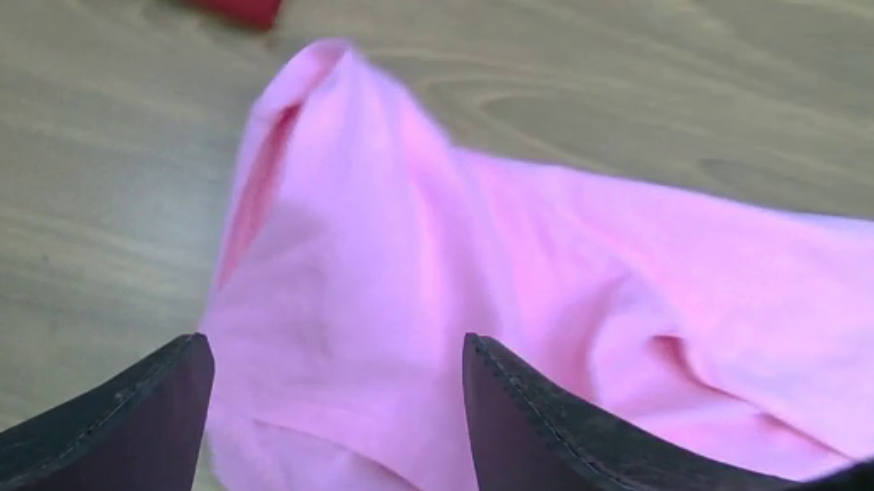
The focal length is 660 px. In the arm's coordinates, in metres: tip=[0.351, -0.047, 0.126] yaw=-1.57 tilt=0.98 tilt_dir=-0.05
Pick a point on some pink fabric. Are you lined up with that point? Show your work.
Pink fabric: pixel (729, 326)
Where the gripper would land if lowered straight down: (325, 343)
Offset right in the image ≈ 0.161 m
Offset up in the image ≈ 0.006 m
Image right, in the arm's axes = (cos(yaw), sin(yaw)) = (cos(-1.57), sin(-1.57)) = (0.001, -1.000)
Image up, in the arm's axes = (-sin(yaw), cos(yaw)) = (1.000, 0.001)
Move = offset right * image right + offset up * image up = 0.161 * (0.001, -1.000) + 0.006 * (1.000, 0.001) = (0.006, -0.161) m
Target = tip + move = (0.351, -0.047) + (0.006, -0.161) = (0.357, -0.208) m
Length of the move = sqrt(0.006^2 + (-0.161)^2) = 0.161 m
Lined up (within 0.02 m)? 0.161 >= 0.02, so no
